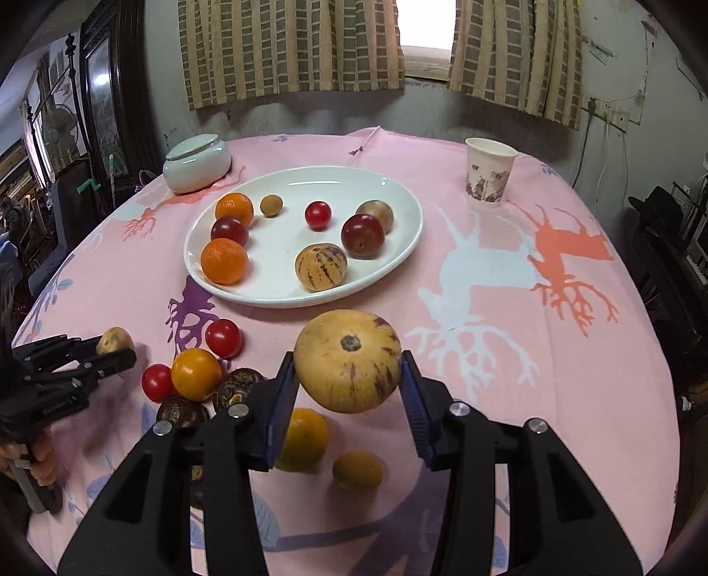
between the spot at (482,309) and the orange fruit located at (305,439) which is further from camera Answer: That would be the spot at (482,309).
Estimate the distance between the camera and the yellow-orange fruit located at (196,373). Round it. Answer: 6 in.
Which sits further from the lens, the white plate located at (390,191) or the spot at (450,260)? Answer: The white plate located at (390,191) is more distant.
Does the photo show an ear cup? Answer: No.
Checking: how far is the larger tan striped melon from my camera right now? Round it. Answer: Maybe 4 in.
